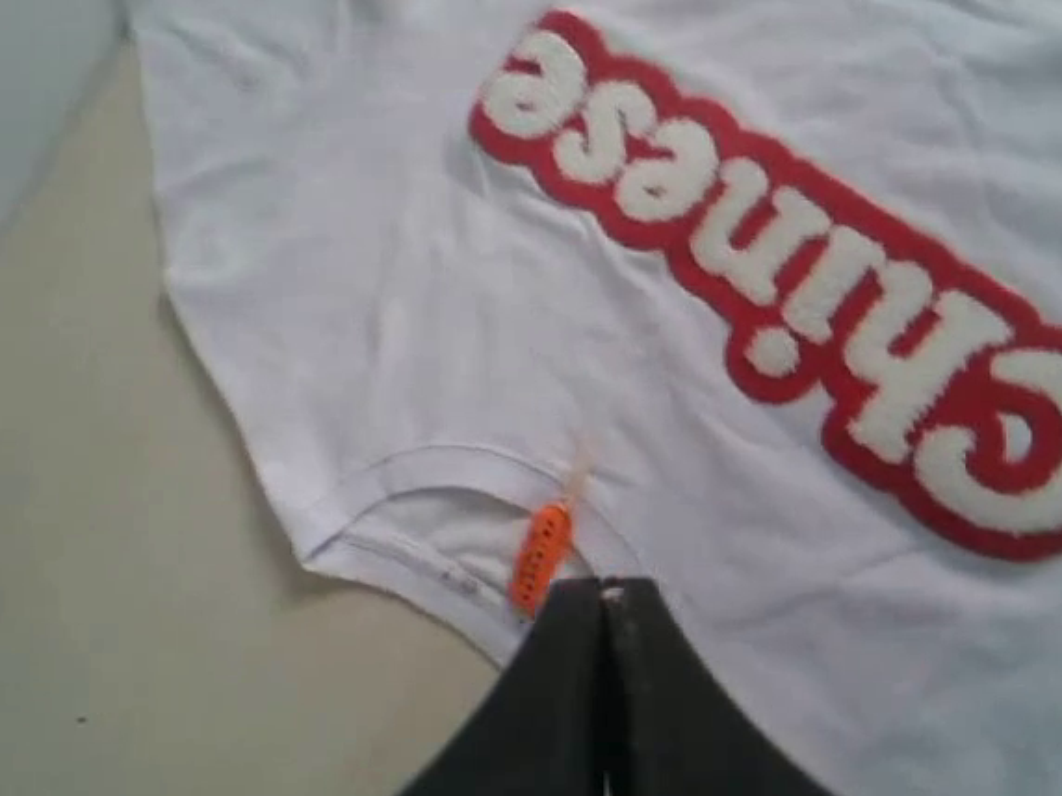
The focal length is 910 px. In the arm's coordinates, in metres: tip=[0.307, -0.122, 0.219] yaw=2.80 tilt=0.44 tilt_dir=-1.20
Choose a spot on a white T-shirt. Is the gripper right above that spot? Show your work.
White T-shirt: at (836, 268)
Where the gripper would land: (780, 468)
Offset right in the picture ≈ 0.020 m
Offset up in the picture ≈ 0.077 m
Picture right, in the arm's axes = (cos(yaw), sin(yaw)) = (cos(2.80), sin(2.80)) = (-0.942, 0.335)
Picture up, in the arm's axes = (-sin(yaw), cos(yaw)) = (-0.335, -0.942)
Move = offset right * picture right + offset up * picture up = 0.020 * (-0.942, 0.335) + 0.077 * (-0.335, -0.942) = (-0.045, -0.066) m
New position = tip + move = (0.307, -0.122) + (-0.045, -0.066) = (0.262, -0.188) m
Distance to move = sqrt((-0.045)^2 + (-0.066)^2) = 0.080 m
Lined up (within 0.02 m)? 0.080 >= 0.02, so no
